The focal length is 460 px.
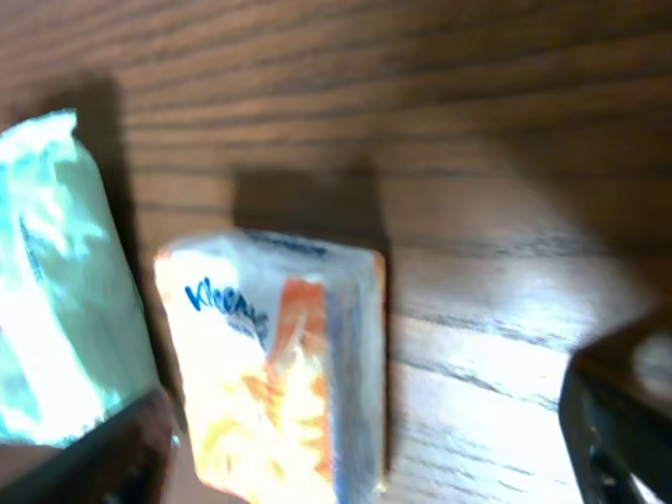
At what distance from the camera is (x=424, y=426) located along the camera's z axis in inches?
4.67

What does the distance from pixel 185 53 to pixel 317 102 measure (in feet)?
0.149

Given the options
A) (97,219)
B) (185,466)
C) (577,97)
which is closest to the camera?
(577,97)

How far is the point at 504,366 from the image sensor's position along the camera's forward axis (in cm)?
10.1

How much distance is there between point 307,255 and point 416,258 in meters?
0.025

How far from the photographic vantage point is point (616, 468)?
0.076m

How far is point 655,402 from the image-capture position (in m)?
0.085

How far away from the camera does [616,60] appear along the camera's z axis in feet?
0.239

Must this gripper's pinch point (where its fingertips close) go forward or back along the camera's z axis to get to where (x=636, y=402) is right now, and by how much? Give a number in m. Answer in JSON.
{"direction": "back", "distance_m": 0.022}

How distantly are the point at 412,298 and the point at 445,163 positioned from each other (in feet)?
0.110

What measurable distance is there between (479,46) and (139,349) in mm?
151

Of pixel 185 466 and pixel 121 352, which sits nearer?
pixel 121 352

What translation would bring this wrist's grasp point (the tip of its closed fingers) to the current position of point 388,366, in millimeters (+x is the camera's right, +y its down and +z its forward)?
(10, -5, 24)

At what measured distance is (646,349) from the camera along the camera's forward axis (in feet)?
0.273

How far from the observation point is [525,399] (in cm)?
10.0

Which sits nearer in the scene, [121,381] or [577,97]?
[577,97]

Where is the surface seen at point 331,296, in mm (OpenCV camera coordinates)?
(-1, 9, 92)

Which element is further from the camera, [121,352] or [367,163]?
[121,352]

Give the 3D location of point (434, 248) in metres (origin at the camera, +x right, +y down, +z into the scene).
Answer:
(0.022, -0.001, 0.102)

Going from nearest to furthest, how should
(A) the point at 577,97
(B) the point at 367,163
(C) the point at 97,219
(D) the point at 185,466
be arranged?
(A) the point at 577,97, (B) the point at 367,163, (C) the point at 97,219, (D) the point at 185,466

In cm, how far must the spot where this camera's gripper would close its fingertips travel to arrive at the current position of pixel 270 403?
2.0

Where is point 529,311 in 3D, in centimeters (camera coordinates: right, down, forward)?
(4.1, 1.2, 9.4)

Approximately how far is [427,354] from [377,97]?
0.203ft

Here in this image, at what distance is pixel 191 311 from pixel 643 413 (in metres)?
0.092

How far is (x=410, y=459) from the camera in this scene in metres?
0.125

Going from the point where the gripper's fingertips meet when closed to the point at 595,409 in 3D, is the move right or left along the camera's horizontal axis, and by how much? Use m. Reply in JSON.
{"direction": "right", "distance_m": 0.041}

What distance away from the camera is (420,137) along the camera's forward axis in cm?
9.6
